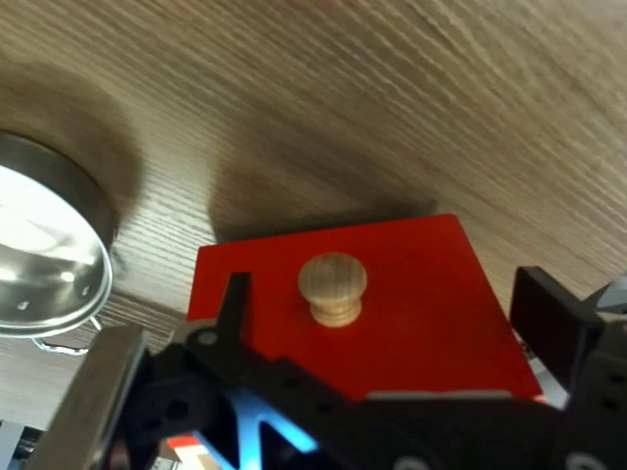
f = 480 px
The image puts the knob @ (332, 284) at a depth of 16.5 cm.
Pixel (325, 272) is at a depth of 16.9 cm.
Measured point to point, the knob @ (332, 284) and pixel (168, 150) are 9.3 cm apart.
